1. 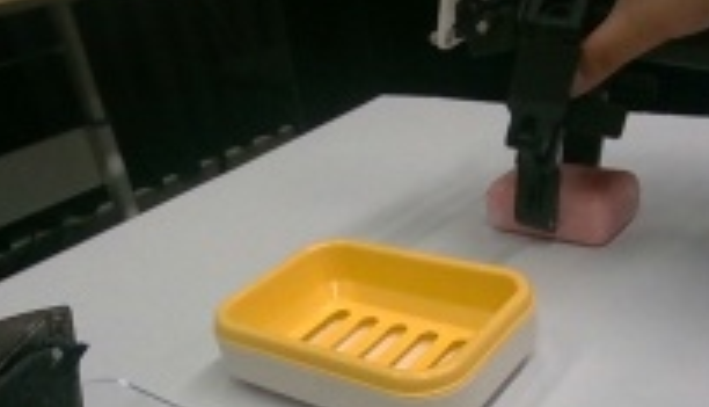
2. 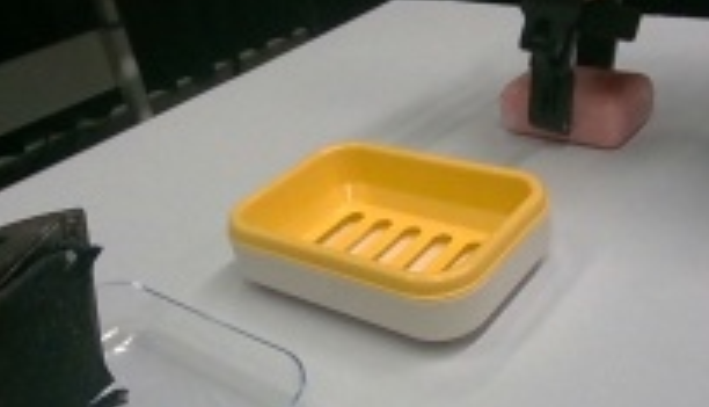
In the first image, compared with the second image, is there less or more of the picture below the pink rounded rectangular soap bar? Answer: Less
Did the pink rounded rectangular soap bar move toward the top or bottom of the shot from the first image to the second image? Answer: Top
